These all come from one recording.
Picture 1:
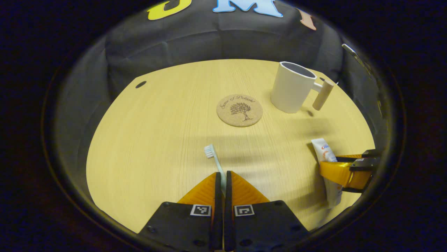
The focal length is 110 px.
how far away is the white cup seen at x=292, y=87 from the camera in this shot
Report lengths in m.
0.171m.
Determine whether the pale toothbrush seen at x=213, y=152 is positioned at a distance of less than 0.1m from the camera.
No.
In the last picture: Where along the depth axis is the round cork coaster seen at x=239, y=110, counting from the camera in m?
0.227m.
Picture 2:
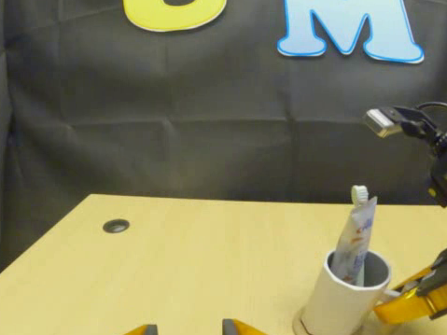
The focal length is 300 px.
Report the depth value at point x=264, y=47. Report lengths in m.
0.750m.
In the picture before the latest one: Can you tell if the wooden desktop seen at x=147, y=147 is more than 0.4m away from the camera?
No.
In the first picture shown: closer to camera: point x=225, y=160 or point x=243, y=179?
Point x=243, y=179.
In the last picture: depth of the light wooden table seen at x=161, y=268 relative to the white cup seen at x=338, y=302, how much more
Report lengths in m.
0.182m.
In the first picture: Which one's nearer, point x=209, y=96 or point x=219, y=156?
Point x=219, y=156.
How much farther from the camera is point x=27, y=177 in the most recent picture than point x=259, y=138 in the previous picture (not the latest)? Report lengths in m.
0.726m.
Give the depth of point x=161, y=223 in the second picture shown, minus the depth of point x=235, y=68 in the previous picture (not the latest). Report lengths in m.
0.264m.
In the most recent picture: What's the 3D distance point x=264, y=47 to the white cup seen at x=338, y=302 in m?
0.710m.
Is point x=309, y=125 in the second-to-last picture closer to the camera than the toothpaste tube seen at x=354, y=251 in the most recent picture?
Yes.
